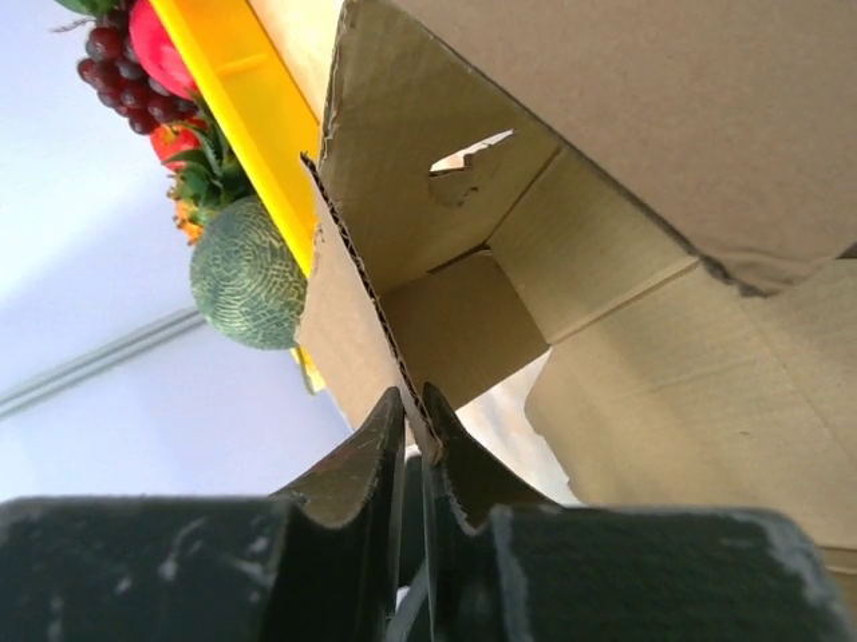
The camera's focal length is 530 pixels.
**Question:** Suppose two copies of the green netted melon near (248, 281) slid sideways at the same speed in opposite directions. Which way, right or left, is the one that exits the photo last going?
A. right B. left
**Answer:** A.

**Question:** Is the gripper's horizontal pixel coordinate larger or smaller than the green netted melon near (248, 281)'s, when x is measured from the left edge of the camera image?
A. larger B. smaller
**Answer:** A.

